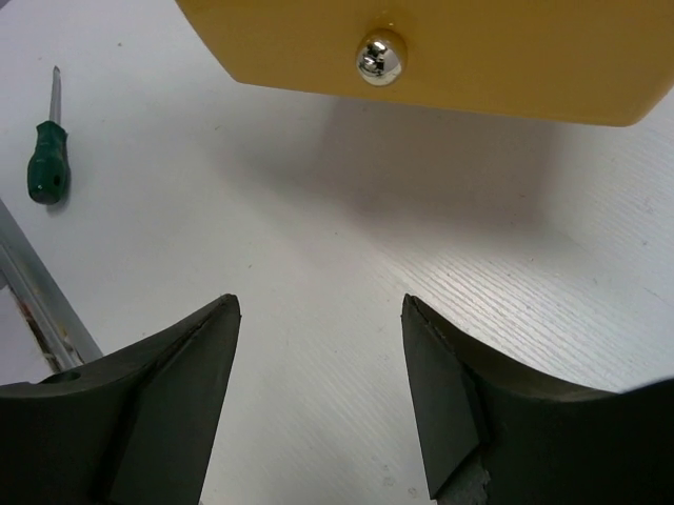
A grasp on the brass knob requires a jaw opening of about 0.8 in.
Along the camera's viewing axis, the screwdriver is 15.4 in out.
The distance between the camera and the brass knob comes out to 6.8 in.
